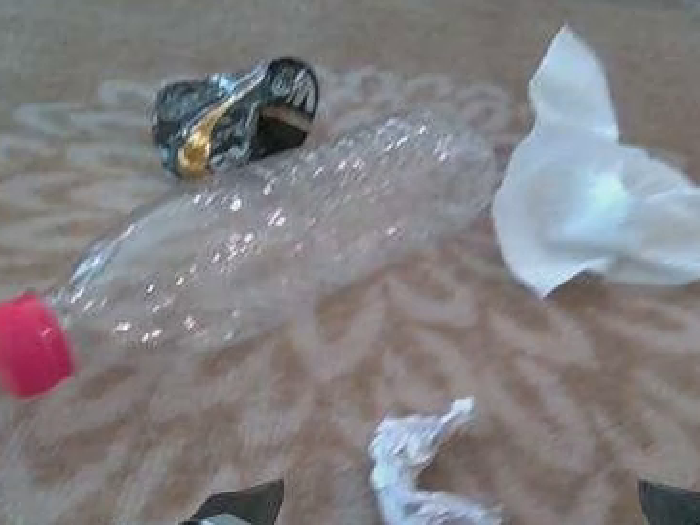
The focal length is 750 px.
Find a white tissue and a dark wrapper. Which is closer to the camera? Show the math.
White tissue: pixel (628, 204), depth ≈ 35.2 cm
Dark wrapper: pixel (234, 114), depth ≈ 39.5 cm
Comparison: 35.2 < 39.5
Closer to the camera: white tissue
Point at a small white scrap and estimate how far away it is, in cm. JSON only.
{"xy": [407, 512], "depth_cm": 23.5}
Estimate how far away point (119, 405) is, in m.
0.267
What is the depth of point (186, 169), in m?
0.384
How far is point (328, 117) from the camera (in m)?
0.482
